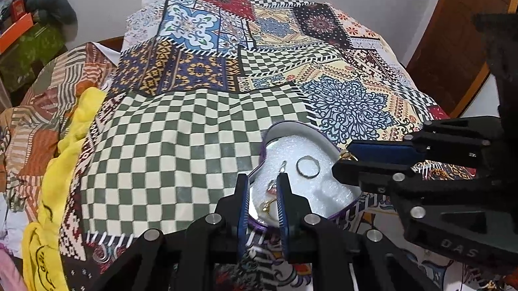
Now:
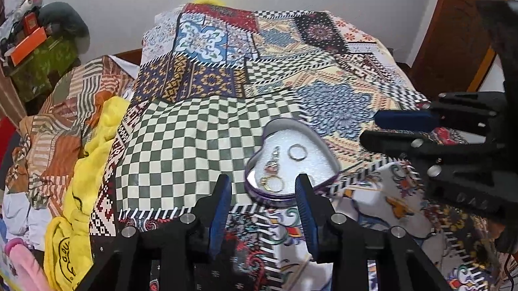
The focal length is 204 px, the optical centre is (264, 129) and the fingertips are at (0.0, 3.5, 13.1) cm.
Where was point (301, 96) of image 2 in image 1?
[308, 93]
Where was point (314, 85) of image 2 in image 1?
[322, 81]
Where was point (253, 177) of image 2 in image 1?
[252, 201]
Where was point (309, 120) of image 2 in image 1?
[318, 123]
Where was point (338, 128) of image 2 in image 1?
[352, 134]
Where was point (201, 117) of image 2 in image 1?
[183, 116]
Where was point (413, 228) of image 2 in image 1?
[436, 257]
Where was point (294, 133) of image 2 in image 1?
[302, 141]
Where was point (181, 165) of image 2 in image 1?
[157, 180]
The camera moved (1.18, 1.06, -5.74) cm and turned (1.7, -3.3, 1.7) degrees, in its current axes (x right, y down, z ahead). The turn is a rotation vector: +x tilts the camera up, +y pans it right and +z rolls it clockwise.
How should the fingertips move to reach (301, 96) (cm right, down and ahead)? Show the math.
Match in image 1: (308, 93)
Lens distortion: small
Corrected for the turn = (308, 93) rotated by (-1.7, 3.3, -1.7) degrees = (319, 97)
Parallax in x = 319 - 301 = 18 px
Pixels from centre = 319 - 264 = 55 px
Depth = (focal length * move right - pixels from centre * move ahead) / parallax = (204 * 1.18 - 55 * (-5.74)) / 18 = (240.72 - (-315.7)) / 18 = 556.42 / 18 = 30.9 cm
Right of the camera ~ 5.8 cm
Down from the camera ~ -5.1 cm
Offset = (right, down, depth) - fingertips = (5.8, -5.1, 30.9) - (0.0, 3.5, 13.1) = (5.8, -8.6, 17.8) cm
Would closing now pinch that exact spot? no
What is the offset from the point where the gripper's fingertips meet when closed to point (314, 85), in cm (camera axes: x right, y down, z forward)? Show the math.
Match in image 1: (322, 81)
Lens distortion: small
Corrected for the turn = (322, 81) rotated by (-1.7, 3.3, -1.7) degrees = (333, 85)
Parallax in x = 333 - 314 = 19 px
Pixels from centre = 333 - 264 = 69 px
Depth = (focal length * move right - pixels from centre * move ahead) / parallax = (204 * 1.18 - 69 * (-5.74)) / 19 = (240.72 - (-396.06)) / 19 = 636.78 / 19 = 33.5 cm
Right of the camera ~ 8.6 cm
Down from the camera ~ -7.3 cm
Offset = (right, down, depth) - fingertips = (8.6, -7.3, 33.5) - (0.0, 3.5, 13.1) = (8.6, -10.8, 20.4) cm
Would closing now pinch that exact spot? no
